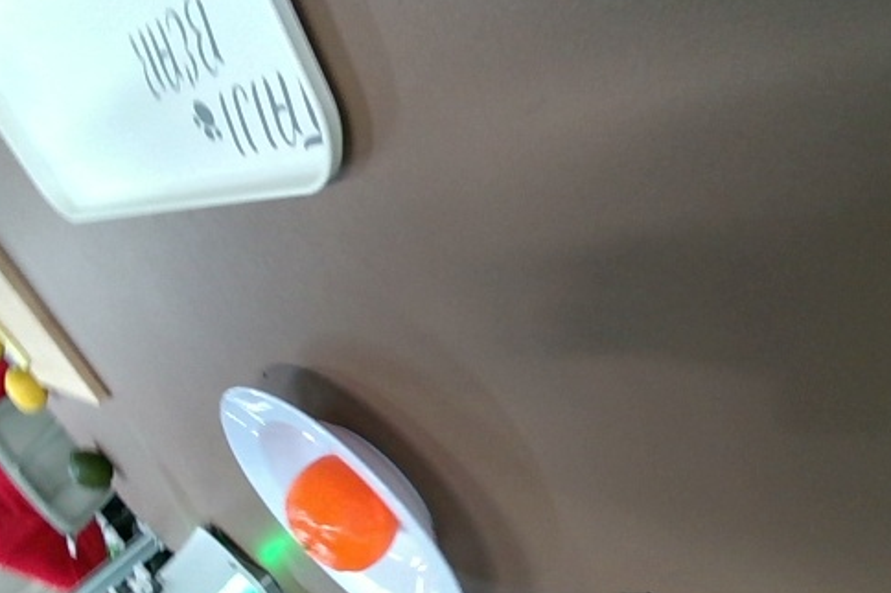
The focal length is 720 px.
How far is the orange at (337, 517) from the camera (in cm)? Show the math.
Physical span ≈ 7.0 cm
Opposite edges: (297, 477), (378, 558)
Apparent span = sqrt((378 - 297)^2 + (558 - 477)^2) = 115 px
Distance from the camera = focal length * physical span / apparent span = 720 * 7.0 / 115 = 43.8 cm
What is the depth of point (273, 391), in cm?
49.8
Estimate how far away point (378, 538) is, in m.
0.426
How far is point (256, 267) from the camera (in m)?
0.398
